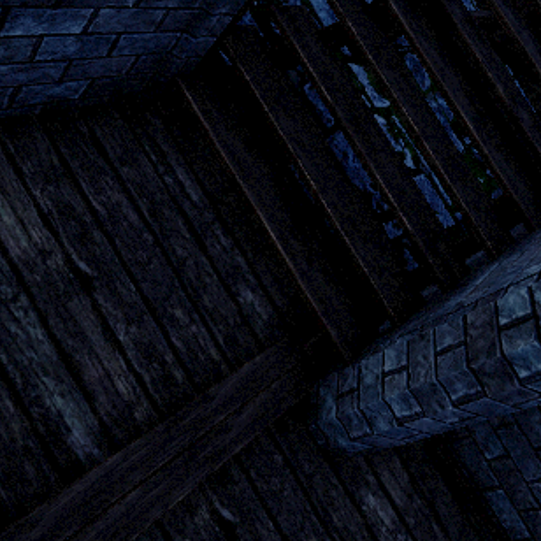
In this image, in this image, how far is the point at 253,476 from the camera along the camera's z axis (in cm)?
303

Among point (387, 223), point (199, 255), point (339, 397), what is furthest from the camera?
point (387, 223)

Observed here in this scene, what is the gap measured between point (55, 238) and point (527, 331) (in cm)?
224

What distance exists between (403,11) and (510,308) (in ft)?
7.96

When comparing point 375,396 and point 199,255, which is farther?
point 199,255

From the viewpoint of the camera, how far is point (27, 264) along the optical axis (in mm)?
2855

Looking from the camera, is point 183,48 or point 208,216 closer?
point 183,48

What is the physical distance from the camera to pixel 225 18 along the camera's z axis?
303 centimetres

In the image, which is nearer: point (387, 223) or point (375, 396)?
point (375, 396)

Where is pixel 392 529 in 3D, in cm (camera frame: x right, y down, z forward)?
(73, 146, 334)

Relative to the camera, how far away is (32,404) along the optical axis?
266 centimetres

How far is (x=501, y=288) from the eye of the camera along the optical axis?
250 cm

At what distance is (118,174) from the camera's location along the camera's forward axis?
3.29 metres

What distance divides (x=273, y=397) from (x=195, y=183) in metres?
1.34

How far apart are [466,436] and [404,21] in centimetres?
282

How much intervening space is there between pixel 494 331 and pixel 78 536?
185 centimetres

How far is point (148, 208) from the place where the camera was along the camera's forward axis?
10.8 feet

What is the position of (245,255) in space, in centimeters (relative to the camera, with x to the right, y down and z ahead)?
(-12, -11, 353)

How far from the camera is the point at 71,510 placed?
256cm

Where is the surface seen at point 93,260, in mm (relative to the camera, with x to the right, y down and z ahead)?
(-829, -72, 3021)

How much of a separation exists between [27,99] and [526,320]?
102 inches

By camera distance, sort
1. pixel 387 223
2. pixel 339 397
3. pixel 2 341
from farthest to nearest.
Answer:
pixel 387 223 > pixel 339 397 > pixel 2 341

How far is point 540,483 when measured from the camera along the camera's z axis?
3357mm
